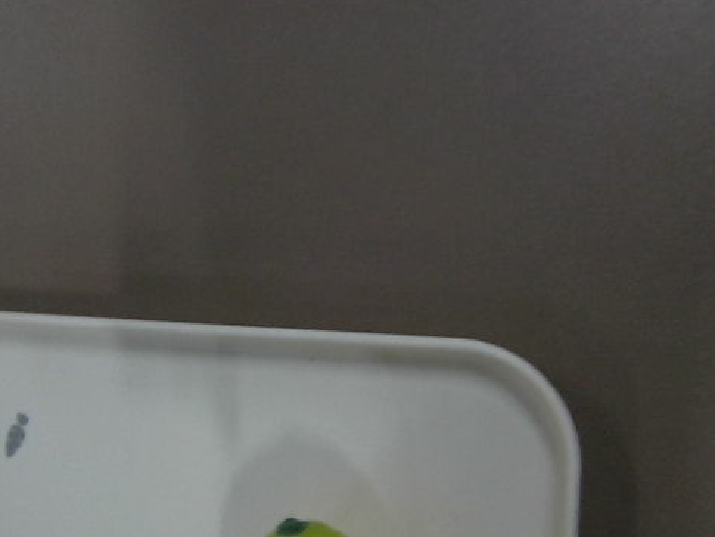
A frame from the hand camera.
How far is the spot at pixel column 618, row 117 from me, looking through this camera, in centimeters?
20.4 centimeters
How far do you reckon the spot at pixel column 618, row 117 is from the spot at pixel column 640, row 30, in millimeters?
27 millimeters
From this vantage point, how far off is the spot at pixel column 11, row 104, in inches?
10.2 inches
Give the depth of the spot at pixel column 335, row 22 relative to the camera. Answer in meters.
0.228 meters
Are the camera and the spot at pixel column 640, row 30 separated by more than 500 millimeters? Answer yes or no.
No
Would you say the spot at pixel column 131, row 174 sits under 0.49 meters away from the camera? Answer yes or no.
Yes
